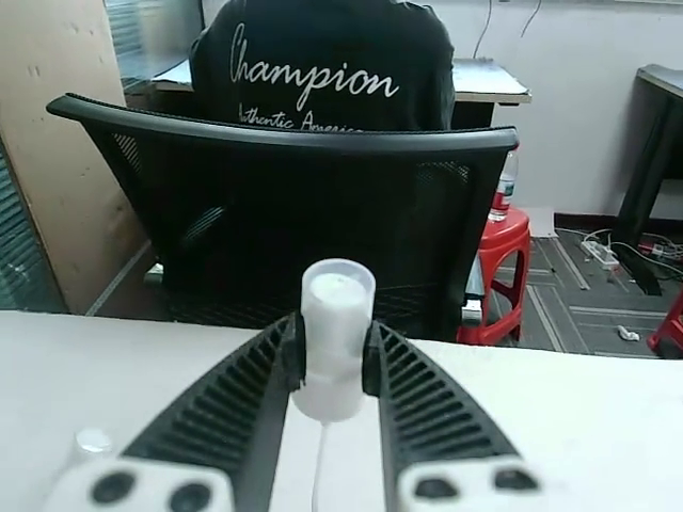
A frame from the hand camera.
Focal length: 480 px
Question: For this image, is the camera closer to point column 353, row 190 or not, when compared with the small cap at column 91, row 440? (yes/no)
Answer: No

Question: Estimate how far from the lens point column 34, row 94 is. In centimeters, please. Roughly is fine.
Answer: 118

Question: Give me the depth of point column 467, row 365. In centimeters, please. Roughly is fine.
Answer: 47

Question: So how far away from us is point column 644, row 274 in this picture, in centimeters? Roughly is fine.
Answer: 201

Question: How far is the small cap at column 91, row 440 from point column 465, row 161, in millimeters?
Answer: 449

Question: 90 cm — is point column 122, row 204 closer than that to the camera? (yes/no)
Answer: No

